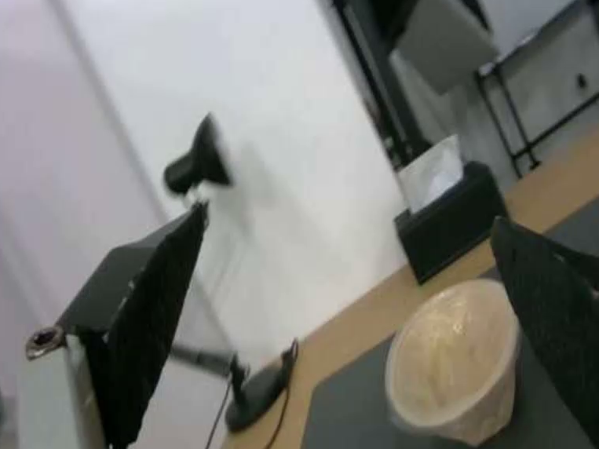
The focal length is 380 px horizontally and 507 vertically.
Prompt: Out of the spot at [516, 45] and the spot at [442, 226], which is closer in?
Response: The spot at [442, 226].

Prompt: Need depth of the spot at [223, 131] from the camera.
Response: 93.1 cm.

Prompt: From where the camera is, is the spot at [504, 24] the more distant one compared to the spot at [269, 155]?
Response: Yes.

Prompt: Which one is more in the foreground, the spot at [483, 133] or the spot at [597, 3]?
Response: The spot at [597, 3].

